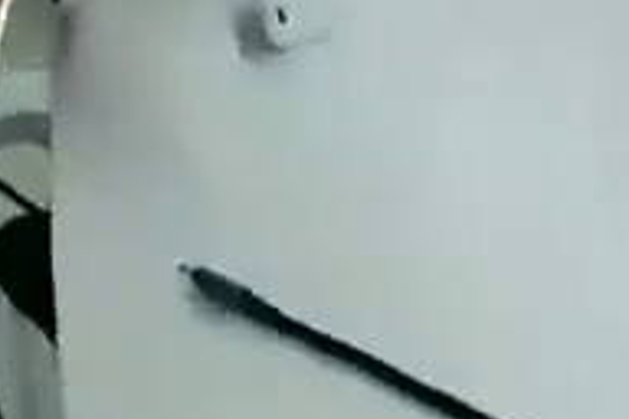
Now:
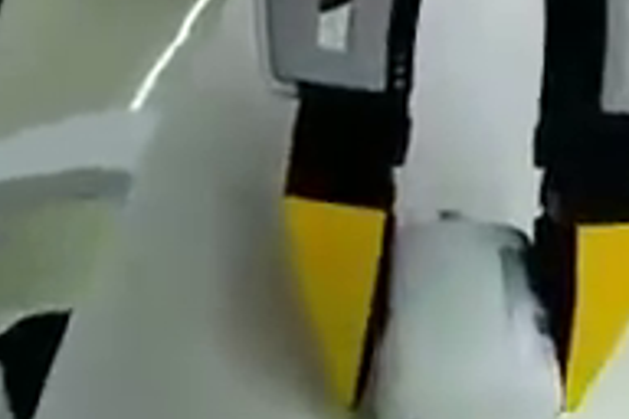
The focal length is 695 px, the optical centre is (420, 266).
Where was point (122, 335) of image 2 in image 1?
[75, 126]
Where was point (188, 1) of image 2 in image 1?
out of view
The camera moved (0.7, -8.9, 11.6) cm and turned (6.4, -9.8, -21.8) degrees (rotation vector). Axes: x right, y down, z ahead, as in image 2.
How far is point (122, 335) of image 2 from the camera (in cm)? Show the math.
Match in image 1: (75, 126)
Lens distortion: too large to triangulate
Estimated depth ≈ 17.3 cm
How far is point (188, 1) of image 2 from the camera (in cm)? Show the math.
Match in image 1: out of view, so can't triangulate
Estimated depth ≈ 189.0 cm
